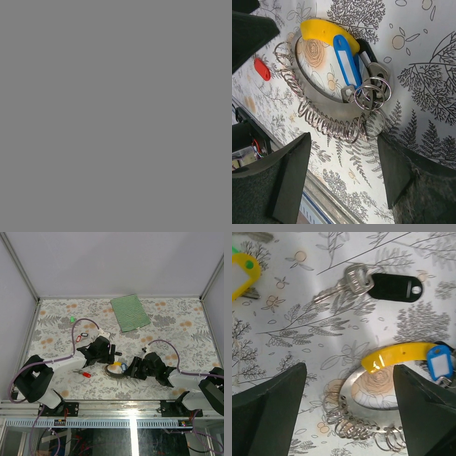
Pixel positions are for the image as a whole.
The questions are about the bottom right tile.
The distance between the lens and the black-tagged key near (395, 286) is 0.164 meters.
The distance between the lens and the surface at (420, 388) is 0.094 meters.
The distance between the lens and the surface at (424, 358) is 0.187 meters.
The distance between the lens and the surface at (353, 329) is 0.175 meters.
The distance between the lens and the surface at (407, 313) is 0.179 meters.
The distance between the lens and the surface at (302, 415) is 0.186 meters.
